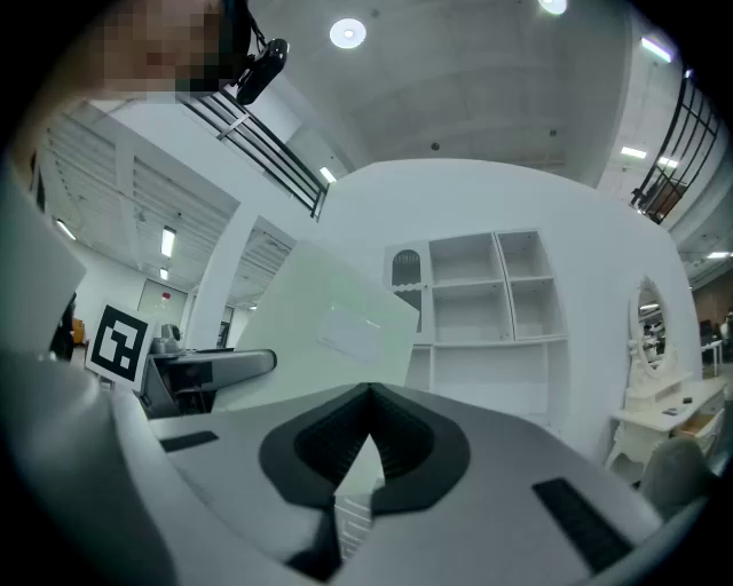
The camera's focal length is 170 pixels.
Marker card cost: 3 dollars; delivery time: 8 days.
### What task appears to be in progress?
Possibly handling a pale, flat item with a gripper.

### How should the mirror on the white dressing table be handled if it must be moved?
It should be held steadily by its frame, without pressing on the glass.

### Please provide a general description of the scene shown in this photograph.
The photograph shows a bright, white-walled interior seen through a fisheye lens, with grey and black gripper parts in the foreground. A pale green panel stands in front of a white shelving unit, and an ornate white dressing table with a mirror is on the right. A black-and-white square marker is on the left, and dark railings are visible at the upper level.

### Is distance camera to the point at (269, 221) smaller than 77cm?
No.

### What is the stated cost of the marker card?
3 dollars

